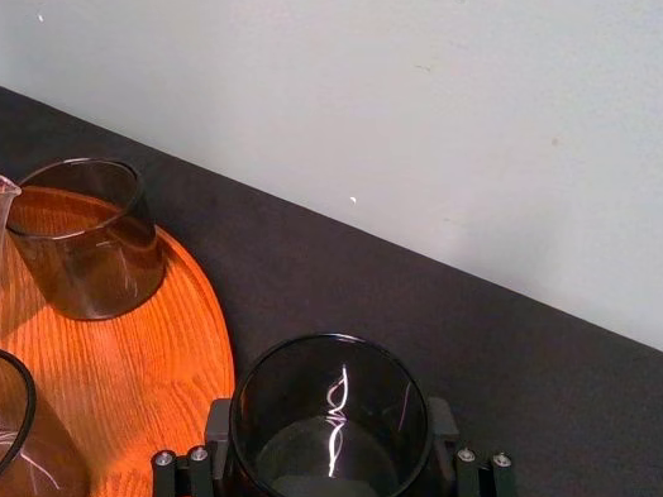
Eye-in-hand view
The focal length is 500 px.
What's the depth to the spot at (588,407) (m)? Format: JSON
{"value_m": 0.233}
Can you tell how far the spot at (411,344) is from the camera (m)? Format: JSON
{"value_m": 0.260}
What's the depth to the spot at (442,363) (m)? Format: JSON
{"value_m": 0.251}
